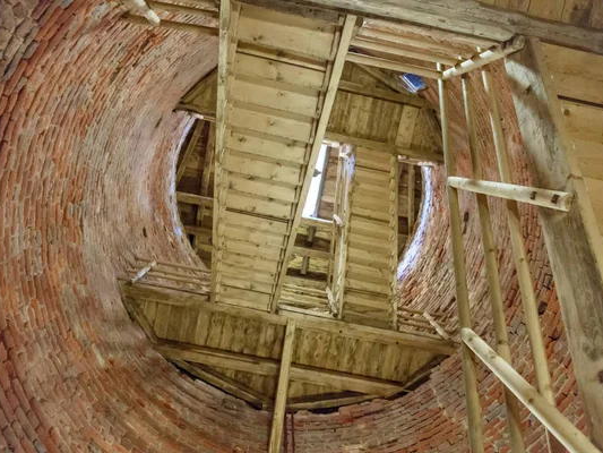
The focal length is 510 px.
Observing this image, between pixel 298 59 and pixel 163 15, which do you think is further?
pixel 163 15

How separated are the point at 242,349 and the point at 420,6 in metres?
4.77

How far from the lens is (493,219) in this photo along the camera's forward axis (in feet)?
19.2

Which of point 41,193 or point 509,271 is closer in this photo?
point 41,193

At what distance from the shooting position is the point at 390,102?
8.66 m

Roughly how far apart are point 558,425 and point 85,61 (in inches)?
156

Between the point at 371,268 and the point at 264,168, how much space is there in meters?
2.80

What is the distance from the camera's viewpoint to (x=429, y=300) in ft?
25.5

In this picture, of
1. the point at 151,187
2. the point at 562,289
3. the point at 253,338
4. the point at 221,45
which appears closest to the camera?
the point at 562,289

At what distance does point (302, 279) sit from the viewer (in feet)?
38.8

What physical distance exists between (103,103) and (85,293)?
1856 millimetres

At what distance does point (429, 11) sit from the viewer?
3029mm

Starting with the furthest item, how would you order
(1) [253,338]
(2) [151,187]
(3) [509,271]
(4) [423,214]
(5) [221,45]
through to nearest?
(4) [423,214] > (2) [151,187] > (1) [253,338] > (3) [509,271] > (5) [221,45]

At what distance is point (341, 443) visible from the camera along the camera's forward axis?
5.64 m

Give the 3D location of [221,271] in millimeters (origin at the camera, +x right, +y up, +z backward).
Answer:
(-912, -507, -5746)

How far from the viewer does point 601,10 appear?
3193mm

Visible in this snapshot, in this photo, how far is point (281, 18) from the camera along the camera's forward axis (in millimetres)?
3599

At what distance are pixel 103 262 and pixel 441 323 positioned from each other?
4474 millimetres

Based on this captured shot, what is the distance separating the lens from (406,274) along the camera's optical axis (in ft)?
29.6

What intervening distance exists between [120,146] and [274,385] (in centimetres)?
351

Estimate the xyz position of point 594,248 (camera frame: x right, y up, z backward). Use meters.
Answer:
(1.28, -0.10, -2.25)

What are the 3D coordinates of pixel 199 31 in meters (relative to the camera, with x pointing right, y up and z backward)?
(-0.79, 1.51, -3.90)
